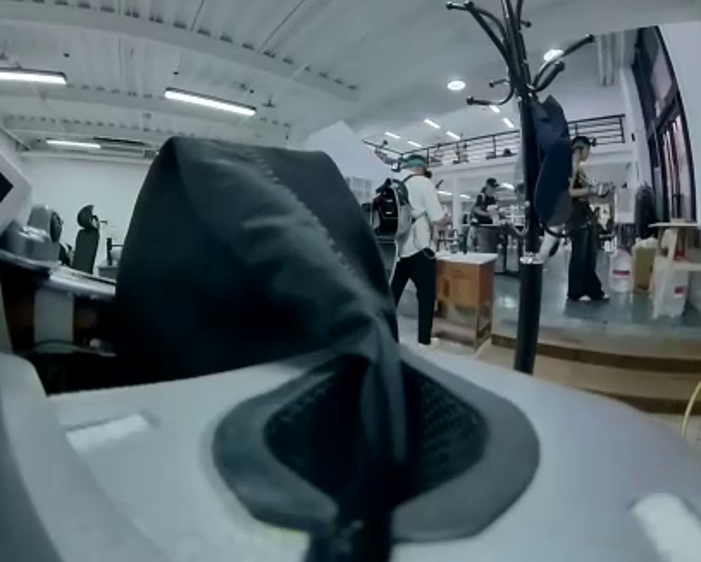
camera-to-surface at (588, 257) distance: 1.94 meters
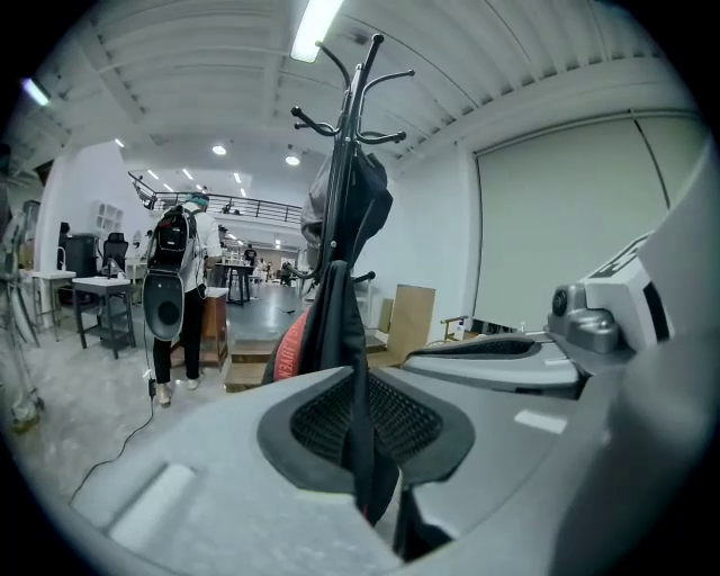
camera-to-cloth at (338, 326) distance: 0.19 meters
